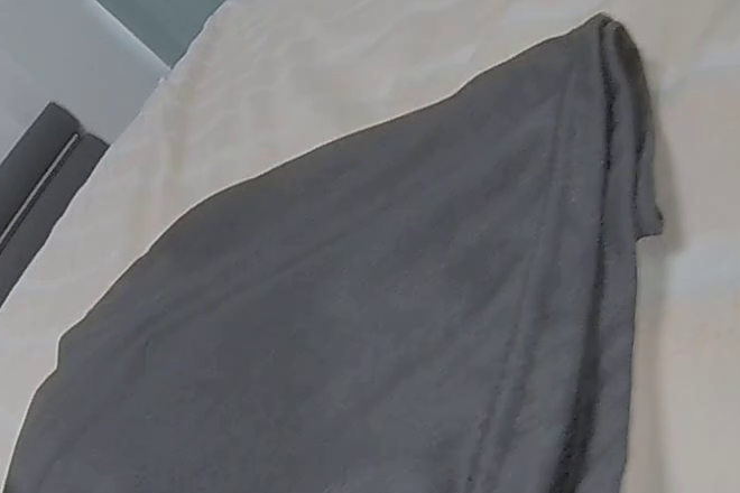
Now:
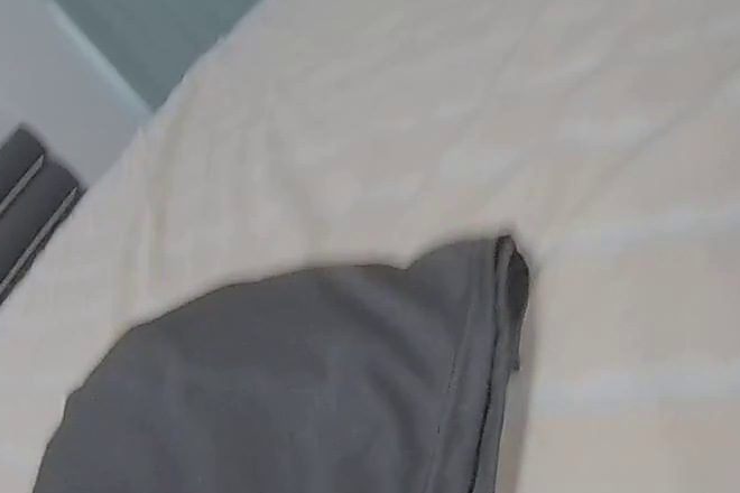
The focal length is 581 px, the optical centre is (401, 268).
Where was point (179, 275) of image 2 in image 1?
[196, 200]
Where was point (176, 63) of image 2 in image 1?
[197, 17]
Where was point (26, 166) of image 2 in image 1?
[61, 143]
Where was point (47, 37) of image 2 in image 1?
[69, 12]
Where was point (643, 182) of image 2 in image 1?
out of view
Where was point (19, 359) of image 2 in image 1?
[34, 320]
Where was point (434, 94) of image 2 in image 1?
out of view
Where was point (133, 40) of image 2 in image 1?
[157, 8]
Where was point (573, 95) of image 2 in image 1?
out of view
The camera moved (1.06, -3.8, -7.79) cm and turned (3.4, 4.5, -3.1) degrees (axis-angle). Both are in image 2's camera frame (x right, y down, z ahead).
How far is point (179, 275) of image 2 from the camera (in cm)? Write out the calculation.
Same point in image 1: (196, 200)
Lens distortion: too large to triangulate
Estimated depth ≈ 45.6 cm
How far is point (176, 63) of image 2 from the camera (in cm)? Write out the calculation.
Same point in image 1: (197, 17)
Lens distortion: too large to triangulate
Estimated depth ≈ 217.5 cm
